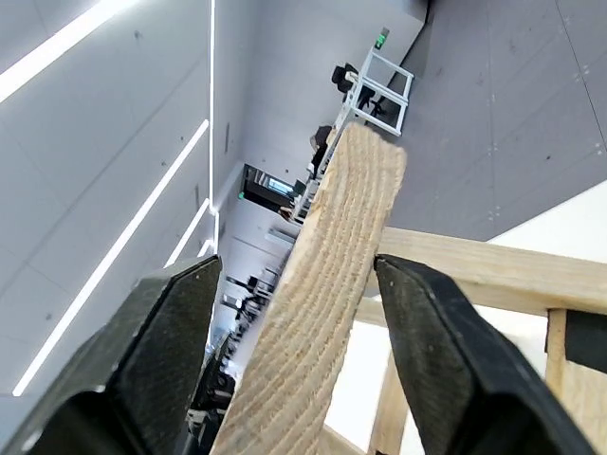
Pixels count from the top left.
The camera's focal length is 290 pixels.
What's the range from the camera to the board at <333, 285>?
Roughly 9.8 cm

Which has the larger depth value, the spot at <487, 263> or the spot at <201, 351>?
The spot at <487, 263>

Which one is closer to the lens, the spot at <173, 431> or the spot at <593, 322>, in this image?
The spot at <173, 431>

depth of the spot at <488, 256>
Roughly 11.9 cm

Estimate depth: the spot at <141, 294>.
Roughly 6.7 cm

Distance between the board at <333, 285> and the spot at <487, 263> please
Roughly 6.9 cm

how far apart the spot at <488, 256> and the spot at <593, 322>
Roughly 5.6 cm

